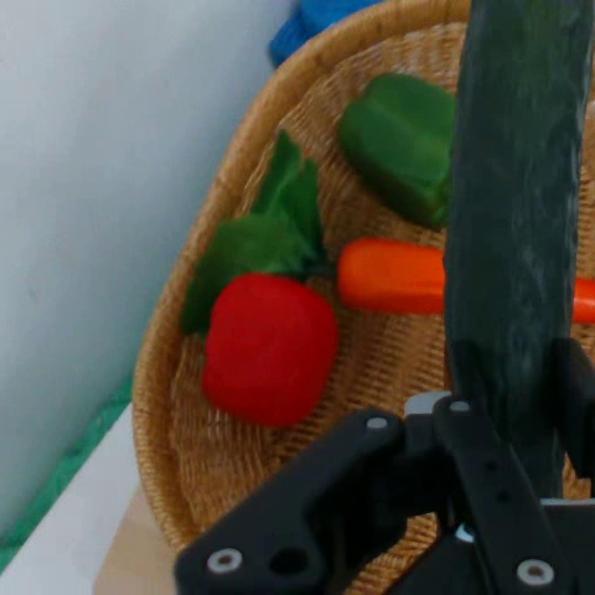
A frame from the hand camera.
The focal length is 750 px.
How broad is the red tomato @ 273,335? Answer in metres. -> Approx. 0.065 metres.
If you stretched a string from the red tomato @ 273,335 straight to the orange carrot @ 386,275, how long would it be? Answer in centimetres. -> Approx. 7.2 centimetres.
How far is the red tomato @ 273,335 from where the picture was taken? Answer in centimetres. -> Approx. 37.2 centimetres.
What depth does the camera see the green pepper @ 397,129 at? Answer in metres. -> Approx. 0.406 metres.
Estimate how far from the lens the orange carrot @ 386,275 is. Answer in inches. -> Approx. 16.0 inches.
